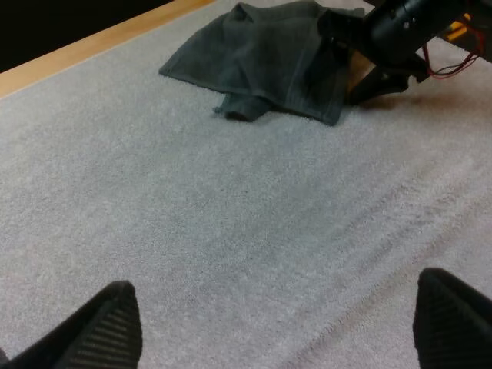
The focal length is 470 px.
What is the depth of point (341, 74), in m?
0.59
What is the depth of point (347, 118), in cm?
56.8
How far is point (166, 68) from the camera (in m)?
0.62
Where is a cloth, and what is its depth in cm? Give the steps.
Location: (254, 55)
Edge pixels: (172, 56), (347, 63)
Span in pixels = sqrt((347 - 172)^2 + (63 - 56)^2) = 175 px
Physical span: about 23.0 cm
Depth = focal length * physical span / span in pixels = 470 * 23.0 / 175 = 61.8 cm
